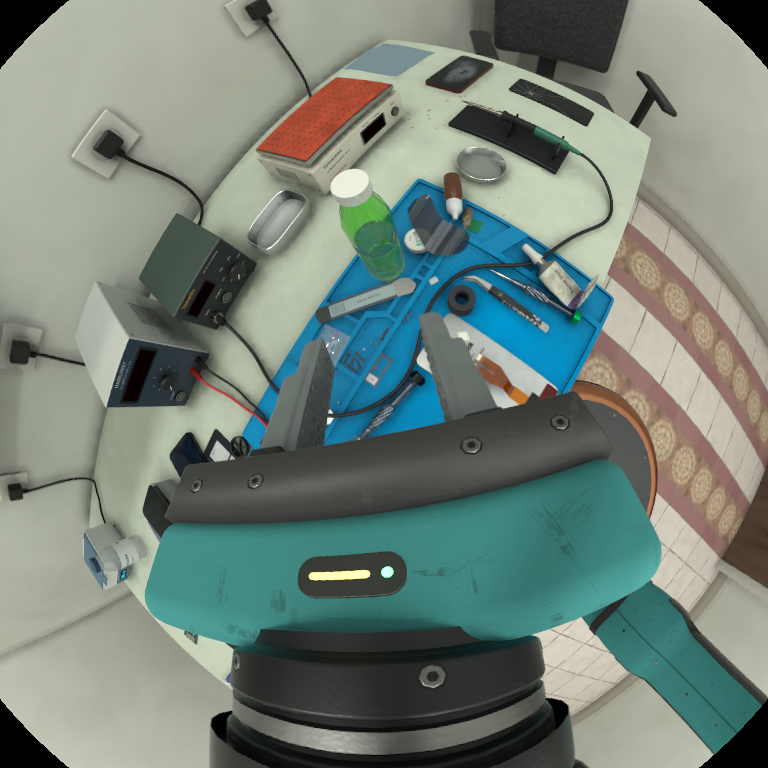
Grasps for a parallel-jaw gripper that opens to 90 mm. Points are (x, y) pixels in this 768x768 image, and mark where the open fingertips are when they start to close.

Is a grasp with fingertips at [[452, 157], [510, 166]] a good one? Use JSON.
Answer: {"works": true}

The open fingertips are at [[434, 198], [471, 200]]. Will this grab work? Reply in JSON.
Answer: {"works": true}

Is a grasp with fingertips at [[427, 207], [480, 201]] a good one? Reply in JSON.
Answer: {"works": false, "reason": "blocked"}

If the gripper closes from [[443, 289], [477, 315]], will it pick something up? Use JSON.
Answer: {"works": true}

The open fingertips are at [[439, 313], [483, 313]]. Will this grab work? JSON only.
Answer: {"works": true}

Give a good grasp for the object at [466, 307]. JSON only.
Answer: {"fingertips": [[439, 298], [482, 308]]}

